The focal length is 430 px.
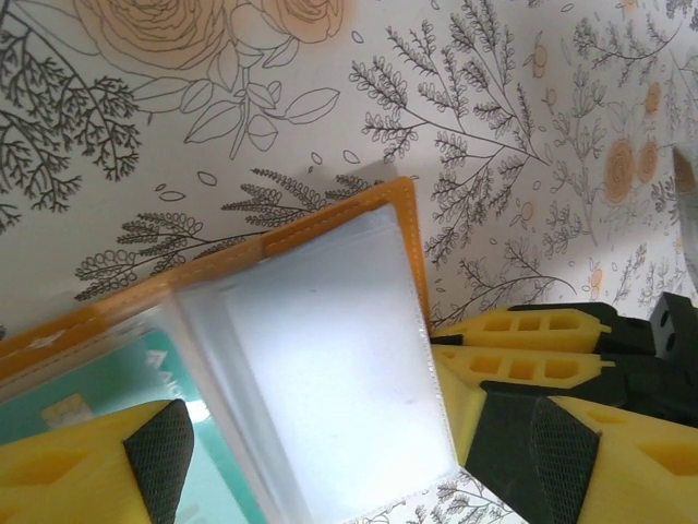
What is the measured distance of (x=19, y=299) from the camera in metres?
0.09

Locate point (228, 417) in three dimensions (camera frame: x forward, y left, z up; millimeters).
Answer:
(120, 35, -44)

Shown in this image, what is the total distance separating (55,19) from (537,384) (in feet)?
0.50

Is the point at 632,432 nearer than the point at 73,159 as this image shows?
Yes

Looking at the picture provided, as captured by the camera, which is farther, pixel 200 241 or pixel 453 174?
pixel 453 174

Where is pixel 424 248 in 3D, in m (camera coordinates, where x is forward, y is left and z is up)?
(0.167, -0.028, 0.006)

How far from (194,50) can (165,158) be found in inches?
1.11

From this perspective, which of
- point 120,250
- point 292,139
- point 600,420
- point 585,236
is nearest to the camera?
point 600,420

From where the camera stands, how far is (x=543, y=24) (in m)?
0.19

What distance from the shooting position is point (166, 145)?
106mm

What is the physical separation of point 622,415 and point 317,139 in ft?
0.34

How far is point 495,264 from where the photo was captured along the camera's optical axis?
197mm

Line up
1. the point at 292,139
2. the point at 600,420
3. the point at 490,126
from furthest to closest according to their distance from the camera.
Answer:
the point at 490,126
the point at 292,139
the point at 600,420

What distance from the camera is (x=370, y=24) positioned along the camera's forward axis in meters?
0.14

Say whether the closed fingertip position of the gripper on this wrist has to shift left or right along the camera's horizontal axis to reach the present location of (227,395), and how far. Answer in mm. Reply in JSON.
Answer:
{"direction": "left", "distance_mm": 37}

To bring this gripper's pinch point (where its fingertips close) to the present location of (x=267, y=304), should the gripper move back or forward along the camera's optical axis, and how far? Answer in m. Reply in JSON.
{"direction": "forward", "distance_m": 0.026}

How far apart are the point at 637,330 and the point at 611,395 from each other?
4.5cm

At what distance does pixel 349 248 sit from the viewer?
130 millimetres

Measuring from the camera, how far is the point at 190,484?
0.12m

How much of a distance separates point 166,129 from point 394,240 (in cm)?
7.3

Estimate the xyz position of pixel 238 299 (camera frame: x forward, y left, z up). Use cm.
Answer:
(11.6, 3.1, -1.0)

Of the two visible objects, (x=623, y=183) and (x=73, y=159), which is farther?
(x=623, y=183)

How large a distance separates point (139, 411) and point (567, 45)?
0.23 m

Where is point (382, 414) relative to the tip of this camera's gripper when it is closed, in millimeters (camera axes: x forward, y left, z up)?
(52, -8, -17)

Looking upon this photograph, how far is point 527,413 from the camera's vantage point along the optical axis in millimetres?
124

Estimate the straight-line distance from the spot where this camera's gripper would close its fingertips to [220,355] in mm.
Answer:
45

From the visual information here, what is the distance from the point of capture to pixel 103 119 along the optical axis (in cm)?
9.7
